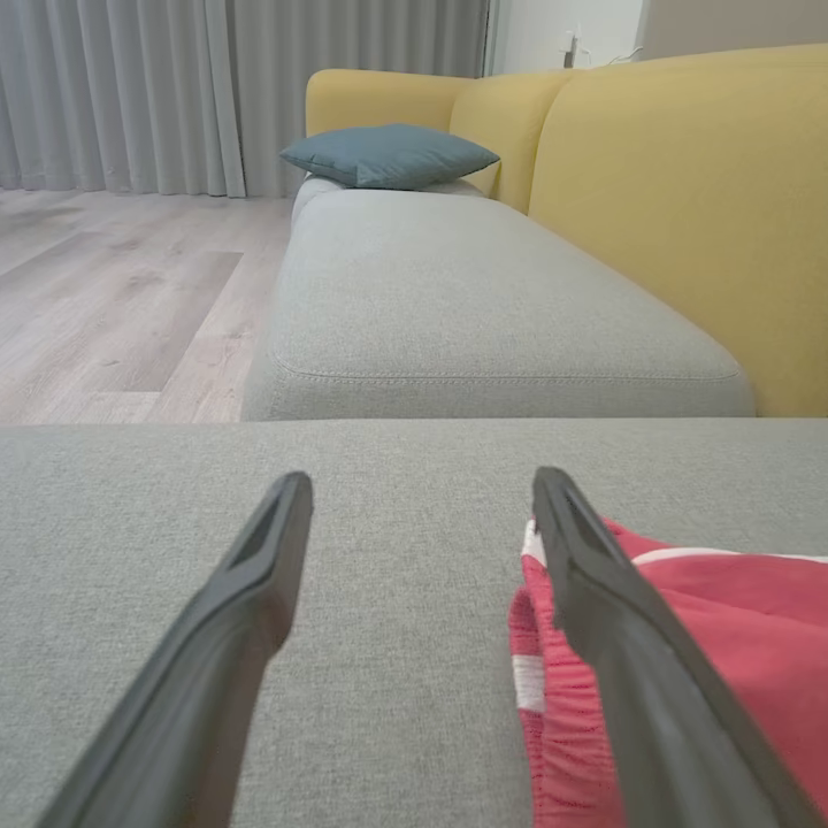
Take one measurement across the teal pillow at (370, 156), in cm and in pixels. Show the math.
Actual size ≈ 65.2 cm
Edge pixels: (281, 156), (498, 156)
Apparent size = 498 − 281 = 217 px
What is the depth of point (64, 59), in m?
2.926
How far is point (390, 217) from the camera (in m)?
1.071
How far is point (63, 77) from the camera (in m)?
2.961
